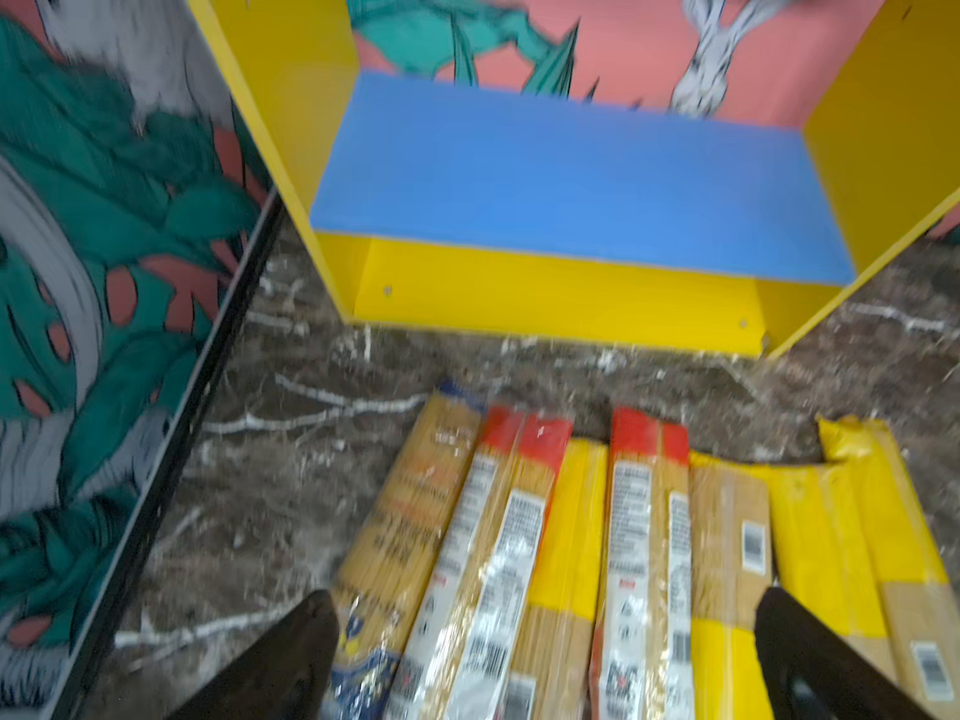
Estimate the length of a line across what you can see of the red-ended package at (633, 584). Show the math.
Actual span: about 7.8 cm
Endpoints: (602, 584), (691, 585)
Span in pixels = sqrt((691 - 602)^2 + (585 - 584)^2) = 89 px
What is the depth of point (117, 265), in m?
0.364
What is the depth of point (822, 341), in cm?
54.4
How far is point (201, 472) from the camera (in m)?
0.384
